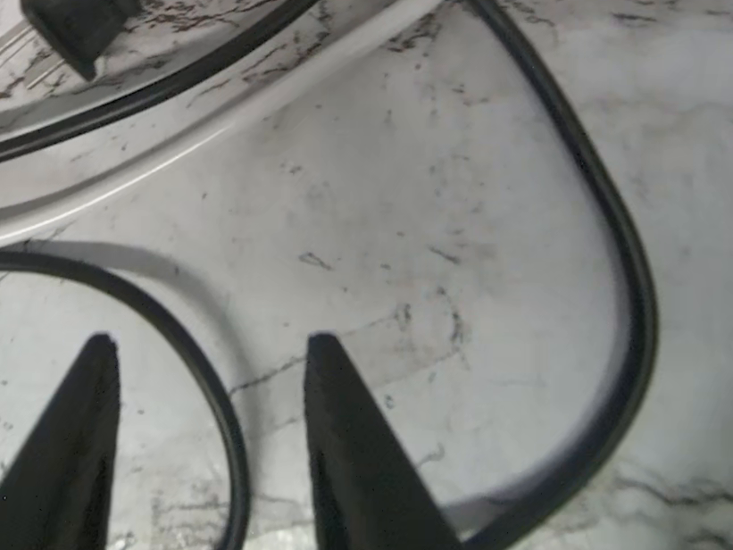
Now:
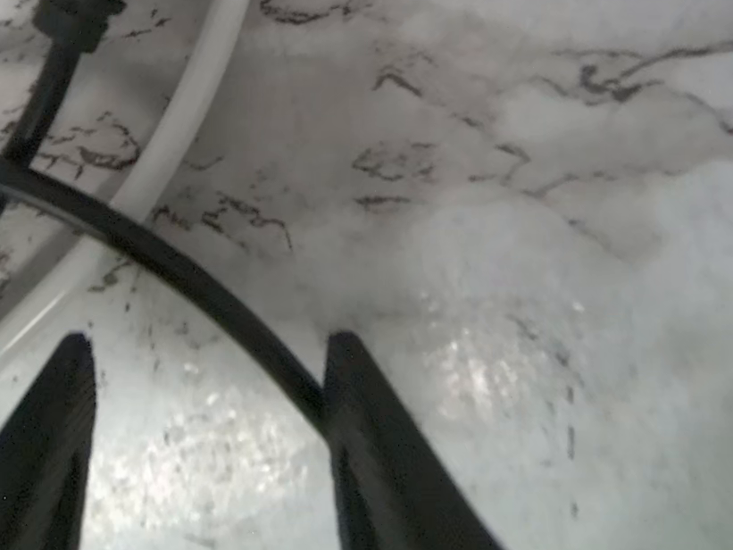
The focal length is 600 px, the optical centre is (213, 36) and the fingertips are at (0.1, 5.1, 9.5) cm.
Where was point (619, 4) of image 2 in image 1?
out of view
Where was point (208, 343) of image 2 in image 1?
[477, 103]
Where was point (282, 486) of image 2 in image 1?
[524, 224]
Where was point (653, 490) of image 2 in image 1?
out of view
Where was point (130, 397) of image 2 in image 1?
[409, 133]
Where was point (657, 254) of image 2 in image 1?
out of view
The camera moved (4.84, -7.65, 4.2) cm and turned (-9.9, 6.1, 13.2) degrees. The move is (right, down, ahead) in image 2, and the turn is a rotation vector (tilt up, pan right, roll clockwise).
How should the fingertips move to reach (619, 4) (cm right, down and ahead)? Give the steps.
Match in image 1: out of view, so can't triangulate
Depth by eye: about 9.8 cm
Right of the camera = (x - centre x) * depth / focal length = (619 - 213) * 9.8 / 600 = 6.6 cm
Down from the camera = (y - centre y) * depth / focal length = (4 - 36) * 9.8 / 600 = -0.5 cm
From the fingertips = (right, down, depth) - fingertips = (6.6, -0.5, 9.8) - (0.1, 5.1, 9.5) = (6.5, -5.6, 0.3) cm
Would closing now pinch that exact spot? no
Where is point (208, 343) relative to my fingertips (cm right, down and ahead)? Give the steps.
Match in image 1: (477, 103)
Lens distortion: small
Without the rotation = (477, 103) rotated by (9.9, -6.1, -13.2) degrees = (401, -53)
Parallax in y = -53 - 343 = -396 px
Pixels from centre = -53 - 36 = -89 px
Depth = (focal length * move down - pixels from centre * move ahead) / parallax = (600 * (-7.65) - (-89) * 4.2) / (-396) = (-4590 - (-373.8)) / (-396) = -4216.2 / (-396) = 10.6 cm
Right of the camera: about -0.1 cm
Down from the camera: about 5.1 cm
From the fingertips = (right, down, depth) - fingertips = (-0.1, 5.1, 10.6) - (0.1, 5.1, 9.5) = (-0.2, 0.0, 1.1) cm
Would closing now pinch that exact spot? maybe
